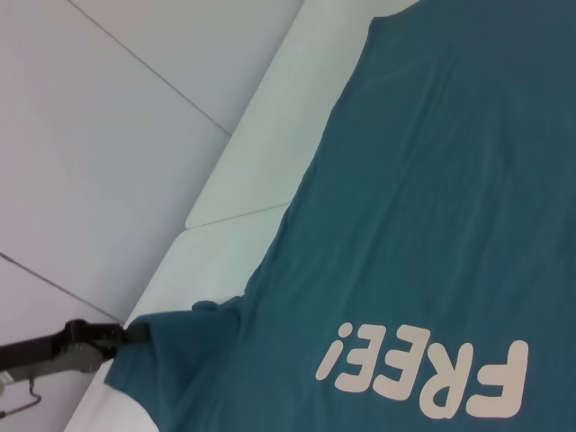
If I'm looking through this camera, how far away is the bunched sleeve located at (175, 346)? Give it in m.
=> 0.564 m from the camera.
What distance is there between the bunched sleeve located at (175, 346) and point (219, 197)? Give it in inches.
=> approx 14.3 in
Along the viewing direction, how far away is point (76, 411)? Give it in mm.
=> It's roughly 815 mm from the lens.
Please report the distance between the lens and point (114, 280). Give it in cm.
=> Around 91.0 cm.
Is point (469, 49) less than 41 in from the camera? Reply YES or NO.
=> YES
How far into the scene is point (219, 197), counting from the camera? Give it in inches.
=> Point (219, 197) sits about 34.9 in away.
